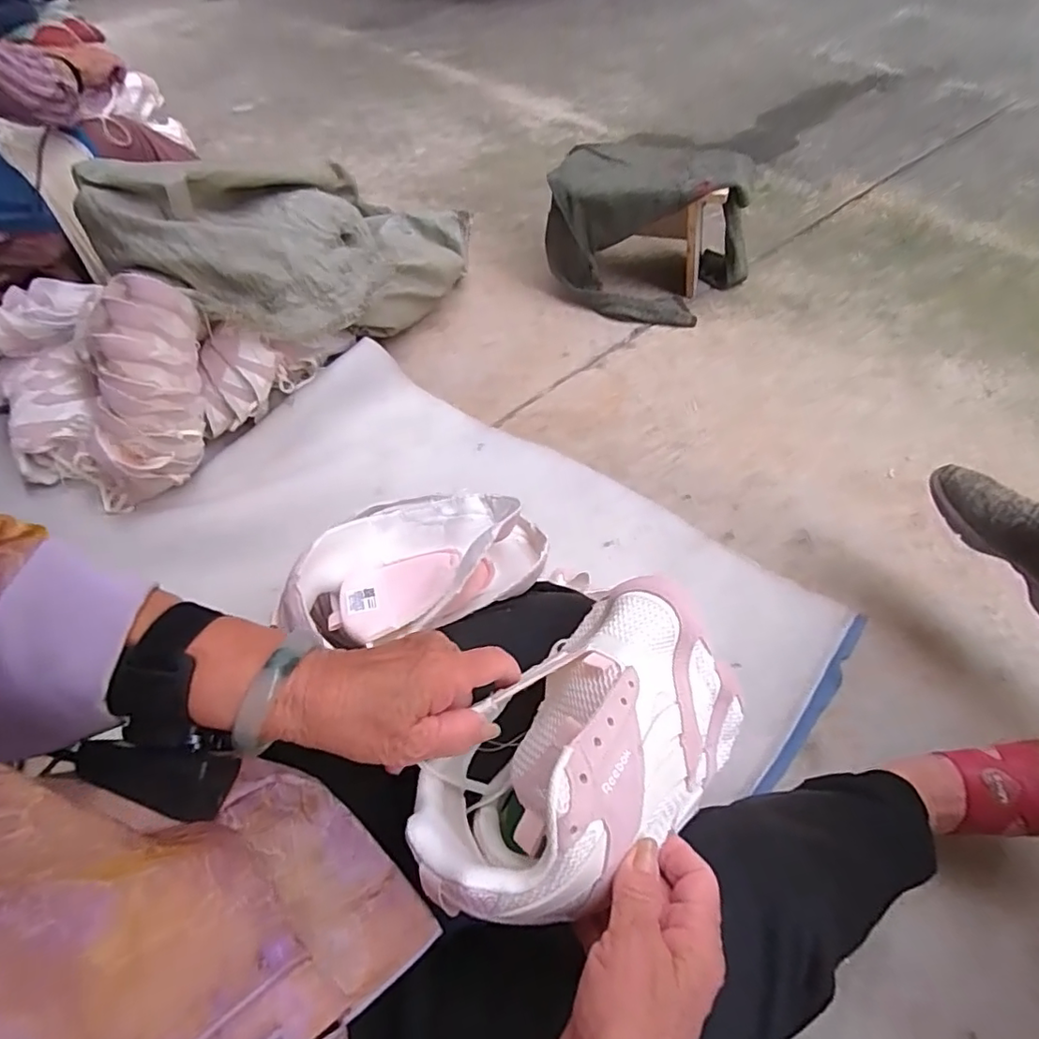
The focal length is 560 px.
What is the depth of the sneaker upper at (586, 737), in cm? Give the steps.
Edges: (431, 899), (710, 648)
Actual span ≈ 21.8 cm
Span in pixels = sqrt((710 - 431)^2 + (899 - 648)^2) = 375 px
Depth = focal length * actual span / span in pixels = 560 * 21.8 / 375 = 32.6 cm
